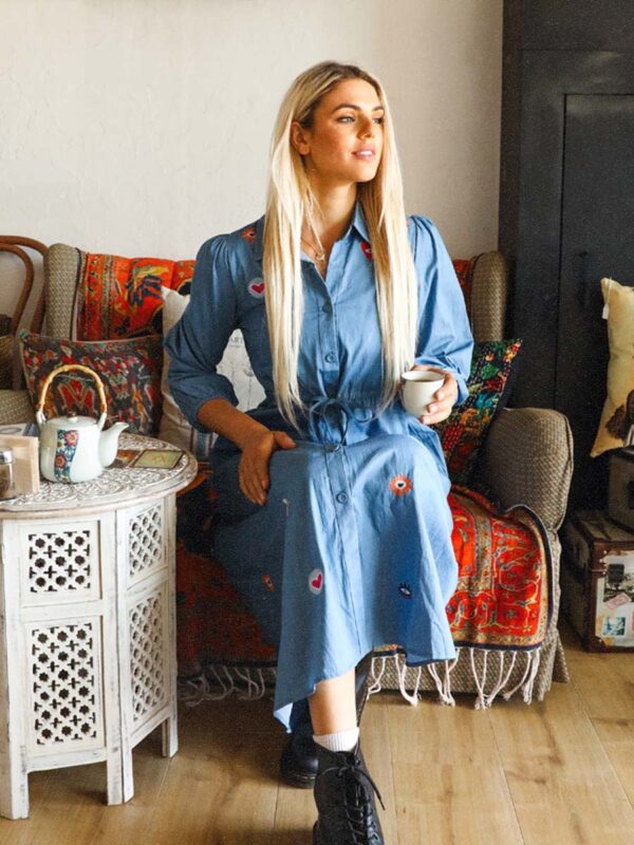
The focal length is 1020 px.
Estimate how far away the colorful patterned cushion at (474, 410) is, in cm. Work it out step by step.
Edges: (518, 339), (451, 481)
Real size ≈ 35.9 cm
Size in pixels = √((518 − 451)² + (481 − 339)²) = 157 px
Depth = focal length × real size / size in pixels = 1020 × 35.9 / 157 = 233.2 cm
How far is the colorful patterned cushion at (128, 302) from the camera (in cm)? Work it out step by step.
Edges: (77, 291), (189, 291)
Real size ≈ 28.8 cm
Size in pixels = 189 − 77 = 112 px
Depth = focal length × real size / size in pixels = 1020 × 28.8 / 112 = 262.3 cm
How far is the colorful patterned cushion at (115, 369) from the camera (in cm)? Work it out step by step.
Edges: (23, 380), (160, 381)
Real size ≈ 32.4 cm
Size in pixels = √((160 − 23)² + (381 − 380)²) = 137 px
Depth = focal length × real size / size in pixels = 1020 × 32.4 / 137 = 241.2 cm
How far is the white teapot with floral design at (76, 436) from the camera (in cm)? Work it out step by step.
Edges: (79, 365), (79, 483)
Real size ≈ 20.0 cm
Size in pixels = 483 − 365 = 118 px
Depth = focal length × real size / size in pixels = 1020 × 20.0 / 118 = 172.9 cm
